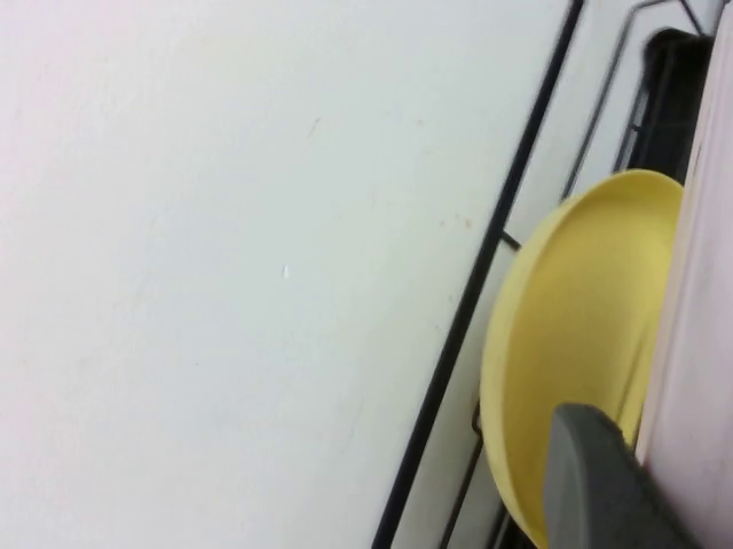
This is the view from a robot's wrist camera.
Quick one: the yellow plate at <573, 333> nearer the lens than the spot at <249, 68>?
no
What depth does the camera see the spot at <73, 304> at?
It's roughly 26.7 centimetres from the lens.
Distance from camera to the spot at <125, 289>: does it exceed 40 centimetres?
no
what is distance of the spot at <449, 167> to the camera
It's roughly 39.8 centimetres from the lens.
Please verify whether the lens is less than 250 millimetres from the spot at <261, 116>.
no
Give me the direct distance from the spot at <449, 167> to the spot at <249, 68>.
Estimated: 13.8 centimetres.
